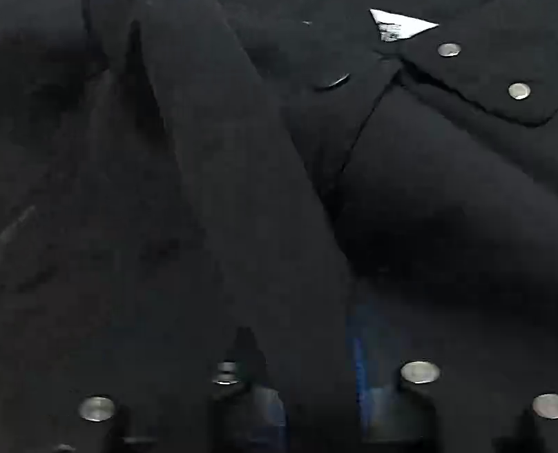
How far away does the coat near (x=462, y=214) sit from the point where this was shot? Tell me briefly. -> 5.9 in, roughly.
In this photo, does pixel (x=85, y=305) lie less than 4 in from the point the shot was taken from? Reply YES or NO. -> NO
Give me the range from the camera to pixel (x=527, y=207). Tell me briefly. -> The depth is 5.7 in.
Let me know the depth of pixel (x=528, y=268). Tell me briefly. -> Depth: 5.6 in.
Given 4 in, is pixel (x=382, y=254) nearer the camera than that? Reply YES or NO. -> NO
How much distance separates the camera from pixel (x=463, y=200)? Tell me briefly. -> Close to 5.9 in.
How far away does pixel (x=25, y=322) sit from the point where this was shot? Tell me briefly. -> It's about 6.3 in away.
